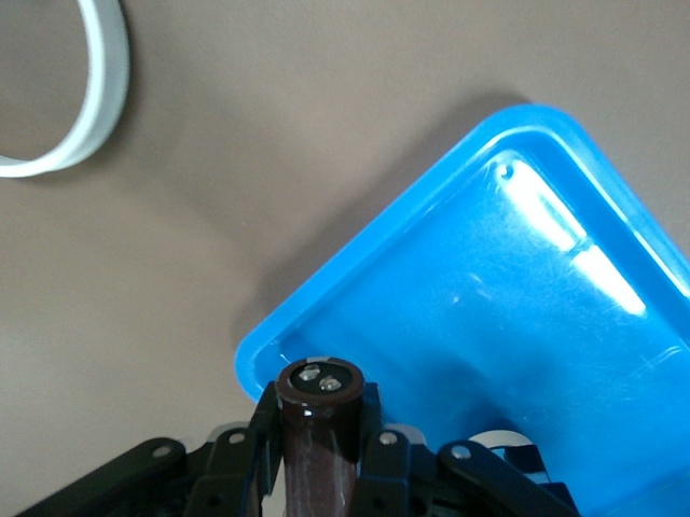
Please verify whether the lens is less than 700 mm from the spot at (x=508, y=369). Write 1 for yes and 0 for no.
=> 1
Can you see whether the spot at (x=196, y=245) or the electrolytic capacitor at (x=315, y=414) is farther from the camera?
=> The spot at (x=196, y=245).
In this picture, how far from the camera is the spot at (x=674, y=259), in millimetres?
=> That's 224 mm.
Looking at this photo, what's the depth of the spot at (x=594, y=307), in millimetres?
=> Somewhere near 272 mm.
